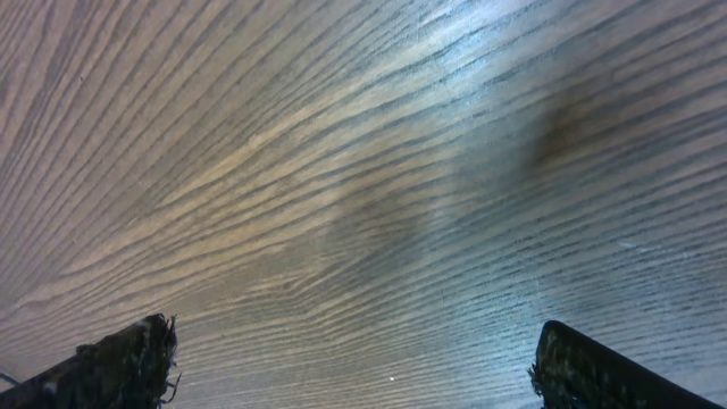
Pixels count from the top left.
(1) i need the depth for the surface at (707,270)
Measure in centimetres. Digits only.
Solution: 12.6
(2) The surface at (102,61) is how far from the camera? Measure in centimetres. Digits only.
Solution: 19.8
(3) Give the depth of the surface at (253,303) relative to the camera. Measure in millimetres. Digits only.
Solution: 215
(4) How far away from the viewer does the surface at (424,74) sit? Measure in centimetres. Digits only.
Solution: 14.0
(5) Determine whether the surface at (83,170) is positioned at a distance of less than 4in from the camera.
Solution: No.
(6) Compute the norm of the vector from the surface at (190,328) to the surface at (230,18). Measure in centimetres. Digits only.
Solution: 19.3
